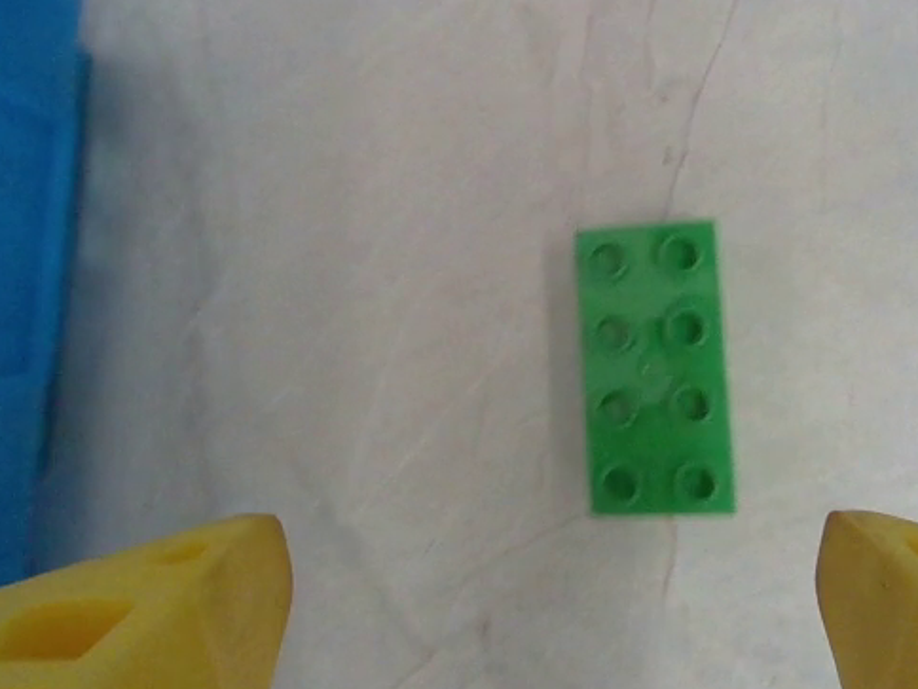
1. left or right to line up w/ the green lego?
right
2. how far forward must the claw go to be level with the green lego
In mm, please. A rough figure will do.
69
